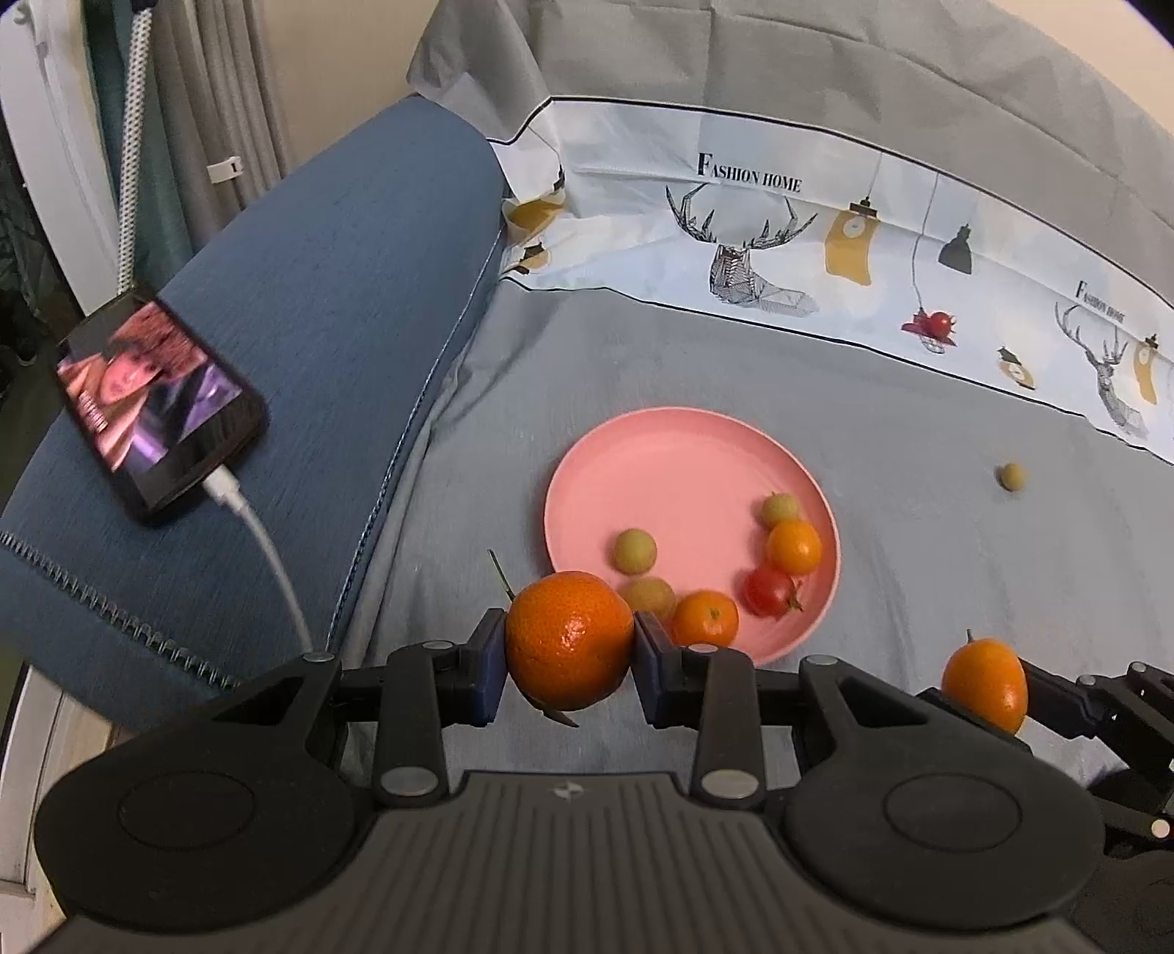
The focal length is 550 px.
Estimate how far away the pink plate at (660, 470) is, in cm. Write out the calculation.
True size ≈ 20.4 cm
Opposite edges: (562, 456), (838, 583)
Size in the image = √((838 - 562)² + (583 - 456)²) = 304 px
Distance from the camera = focal length · true size / size in the image = 550 · 20.4 / 304 = 36.9 cm
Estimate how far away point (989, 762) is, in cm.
5.2
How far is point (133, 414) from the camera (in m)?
0.187
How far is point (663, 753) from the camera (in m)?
0.281
